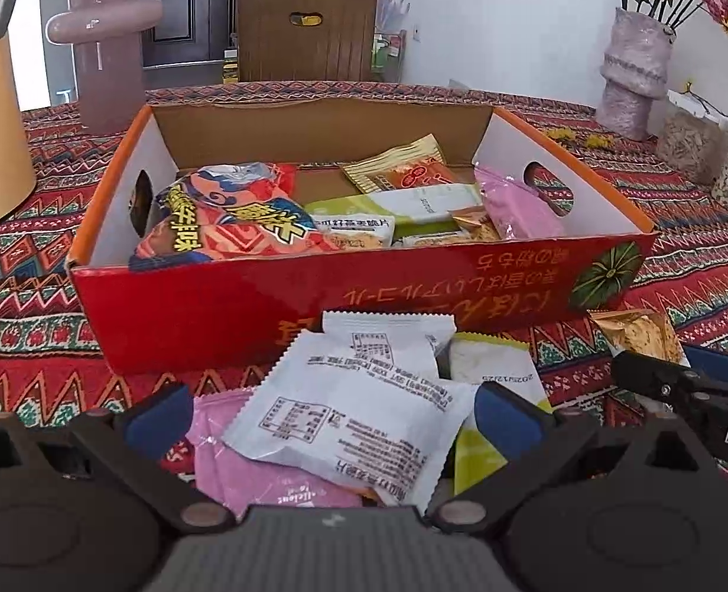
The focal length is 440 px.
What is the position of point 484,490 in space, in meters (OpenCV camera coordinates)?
(0.021, 0.033, 0.068)

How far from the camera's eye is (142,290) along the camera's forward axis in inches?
6.45

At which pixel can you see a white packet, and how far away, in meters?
[341,415], 0.155 meters

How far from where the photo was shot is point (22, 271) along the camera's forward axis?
24.3 centimetres

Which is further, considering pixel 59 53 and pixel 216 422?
pixel 59 53

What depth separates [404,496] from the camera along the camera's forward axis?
5.43 inches

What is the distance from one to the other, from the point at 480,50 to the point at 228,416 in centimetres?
156.2

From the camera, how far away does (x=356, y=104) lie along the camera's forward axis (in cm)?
36.4

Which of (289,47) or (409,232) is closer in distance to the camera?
(409,232)

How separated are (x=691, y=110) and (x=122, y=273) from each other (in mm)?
771

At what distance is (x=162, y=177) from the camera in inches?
12.25

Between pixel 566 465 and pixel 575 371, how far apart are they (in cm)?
18.3

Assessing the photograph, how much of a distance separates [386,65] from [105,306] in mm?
2088

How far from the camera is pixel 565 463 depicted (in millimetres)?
74

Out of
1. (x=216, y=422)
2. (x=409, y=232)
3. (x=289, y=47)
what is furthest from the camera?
(x=289, y=47)

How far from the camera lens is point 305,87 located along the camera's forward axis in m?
0.633

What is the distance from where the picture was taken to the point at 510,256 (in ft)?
0.679

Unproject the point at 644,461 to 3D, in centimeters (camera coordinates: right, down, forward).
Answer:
(5.6, 3.3, 7.0)
